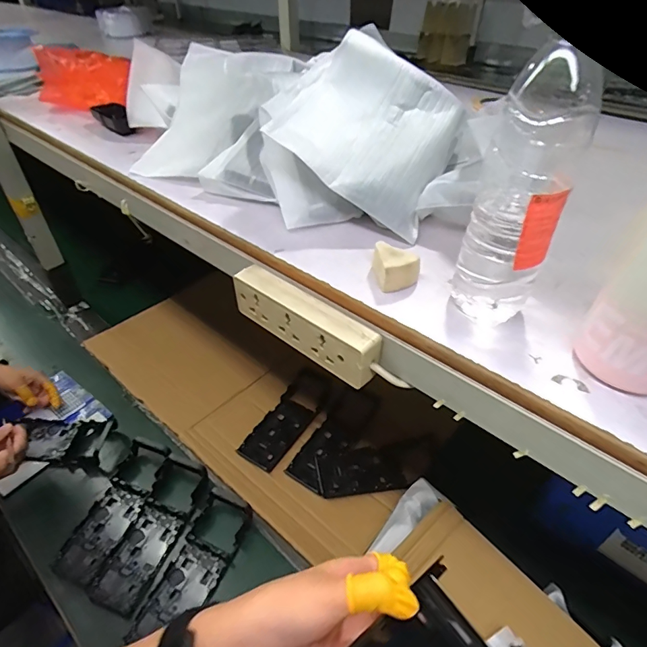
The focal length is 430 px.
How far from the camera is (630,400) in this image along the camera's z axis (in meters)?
0.307

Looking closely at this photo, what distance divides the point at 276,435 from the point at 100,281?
63.5 cm

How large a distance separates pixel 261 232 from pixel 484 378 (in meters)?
0.281

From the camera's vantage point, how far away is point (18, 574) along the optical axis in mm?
834

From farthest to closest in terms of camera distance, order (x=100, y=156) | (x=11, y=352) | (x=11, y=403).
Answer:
(x=11, y=352) → (x=11, y=403) → (x=100, y=156)

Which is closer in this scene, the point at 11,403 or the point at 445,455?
the point at 445,455

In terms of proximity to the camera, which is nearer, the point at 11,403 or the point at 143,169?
the point at 143,169

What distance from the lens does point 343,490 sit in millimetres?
716

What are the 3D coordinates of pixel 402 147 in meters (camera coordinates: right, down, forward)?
(0.092, -0.205, 0.501)

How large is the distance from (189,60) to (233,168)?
291 millimetres

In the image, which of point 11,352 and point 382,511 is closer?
point 382,511

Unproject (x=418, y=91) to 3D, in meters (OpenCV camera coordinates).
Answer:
(0.118, -0.289, 0.535)

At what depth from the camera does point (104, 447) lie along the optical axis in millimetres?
785

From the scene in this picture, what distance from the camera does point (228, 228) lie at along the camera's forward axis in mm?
488

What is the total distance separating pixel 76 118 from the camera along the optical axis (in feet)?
2.497

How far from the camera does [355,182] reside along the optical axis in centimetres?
46.2

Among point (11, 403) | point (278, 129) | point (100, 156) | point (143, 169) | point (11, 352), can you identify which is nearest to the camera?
point (278, 129)

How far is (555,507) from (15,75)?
1.469 meters

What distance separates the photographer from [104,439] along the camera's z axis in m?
0.782

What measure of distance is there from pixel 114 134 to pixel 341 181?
51.6 cm

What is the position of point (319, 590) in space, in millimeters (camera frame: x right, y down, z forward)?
(-2, 152, 244)

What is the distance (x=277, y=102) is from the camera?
498 millimetres

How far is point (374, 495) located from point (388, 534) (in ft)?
0.295
